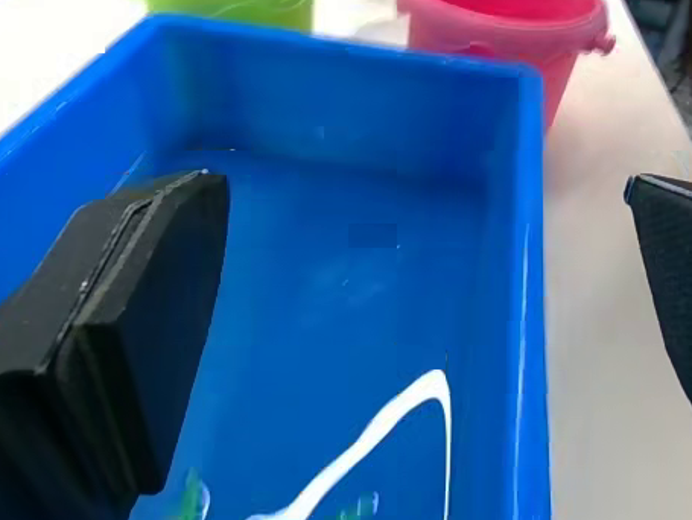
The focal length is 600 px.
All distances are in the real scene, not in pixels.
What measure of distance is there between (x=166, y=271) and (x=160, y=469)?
2.3 centimetres

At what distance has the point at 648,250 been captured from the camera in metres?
0.091

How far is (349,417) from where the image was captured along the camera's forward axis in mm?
226

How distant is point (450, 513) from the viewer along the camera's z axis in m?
0.200

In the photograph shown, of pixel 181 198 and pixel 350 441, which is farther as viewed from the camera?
pixel 350 441

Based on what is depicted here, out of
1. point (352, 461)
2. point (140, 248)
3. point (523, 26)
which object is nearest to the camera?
point (140, 248)

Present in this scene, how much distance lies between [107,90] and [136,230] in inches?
8.99

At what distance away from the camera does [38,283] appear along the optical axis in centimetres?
6.4

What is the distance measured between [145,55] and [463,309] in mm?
195

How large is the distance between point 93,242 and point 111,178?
0.236 metres

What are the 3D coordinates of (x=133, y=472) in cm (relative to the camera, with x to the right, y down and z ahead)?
(-2.4, 2.4, 7.1)

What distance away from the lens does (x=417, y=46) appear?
0.331 metres

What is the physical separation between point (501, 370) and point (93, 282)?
139 mm

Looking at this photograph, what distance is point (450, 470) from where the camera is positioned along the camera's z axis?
210 millimetres

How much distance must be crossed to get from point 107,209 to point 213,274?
0.021m

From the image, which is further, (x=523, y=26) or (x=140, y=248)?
(x=523, y=26)

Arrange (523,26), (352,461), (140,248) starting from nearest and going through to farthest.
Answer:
(140,248) → (352,461) → (523,26)

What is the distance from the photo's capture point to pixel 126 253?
0.065 meters

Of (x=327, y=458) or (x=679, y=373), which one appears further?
(x=327, y=458)

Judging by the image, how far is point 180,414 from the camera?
78 mm

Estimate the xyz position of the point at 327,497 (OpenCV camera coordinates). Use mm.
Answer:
(-6, 79, 205)

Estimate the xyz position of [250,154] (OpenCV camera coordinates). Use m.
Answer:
(-0.054, -0.060, 0.341)

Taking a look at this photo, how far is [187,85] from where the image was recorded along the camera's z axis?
32.3cm
